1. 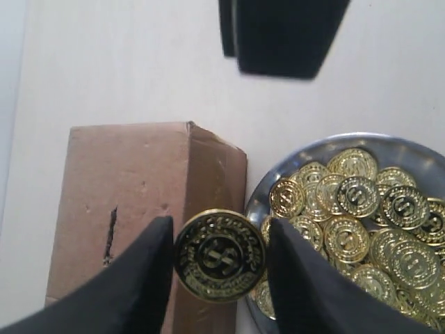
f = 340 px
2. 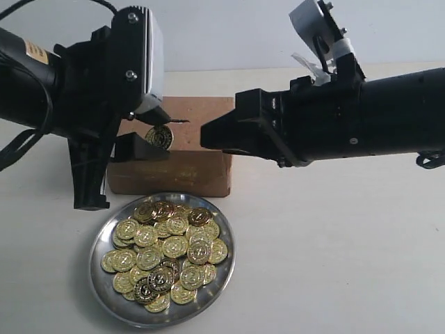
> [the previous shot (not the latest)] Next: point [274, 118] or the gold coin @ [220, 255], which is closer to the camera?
the gold coin @ [220, 255]
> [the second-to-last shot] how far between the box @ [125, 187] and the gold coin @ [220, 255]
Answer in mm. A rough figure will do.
180mm
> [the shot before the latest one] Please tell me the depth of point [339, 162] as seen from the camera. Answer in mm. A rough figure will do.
296mm
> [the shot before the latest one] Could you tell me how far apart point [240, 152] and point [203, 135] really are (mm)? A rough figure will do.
71mm
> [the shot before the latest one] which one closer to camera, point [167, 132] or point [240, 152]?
point [167, 132]
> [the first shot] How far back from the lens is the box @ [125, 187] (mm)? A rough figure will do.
275mm
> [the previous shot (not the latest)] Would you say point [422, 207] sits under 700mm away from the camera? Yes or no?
yes
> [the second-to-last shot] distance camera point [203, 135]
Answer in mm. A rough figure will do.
270mm
